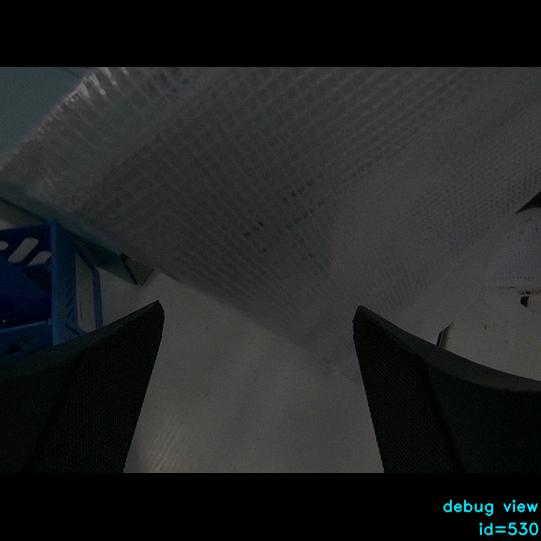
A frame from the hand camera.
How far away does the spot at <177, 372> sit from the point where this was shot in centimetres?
39.0 cm.
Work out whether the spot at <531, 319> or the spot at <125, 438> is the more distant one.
The spot at <531, 319>.
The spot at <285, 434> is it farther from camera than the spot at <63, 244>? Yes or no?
Yes.
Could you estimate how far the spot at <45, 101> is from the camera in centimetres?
35.0 cm.
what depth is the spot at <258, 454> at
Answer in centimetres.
36.3 cm.
